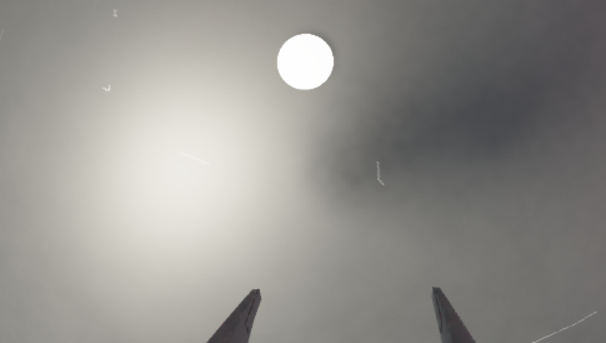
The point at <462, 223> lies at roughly 20.1 centimetres from the camera.
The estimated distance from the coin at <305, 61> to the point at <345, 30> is 2.3 centimetres.
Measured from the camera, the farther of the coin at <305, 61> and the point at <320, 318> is the point at <320, 318>.
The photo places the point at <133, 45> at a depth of 17.5 centimetres.
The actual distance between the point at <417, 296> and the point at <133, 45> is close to 20.2 centimetres.
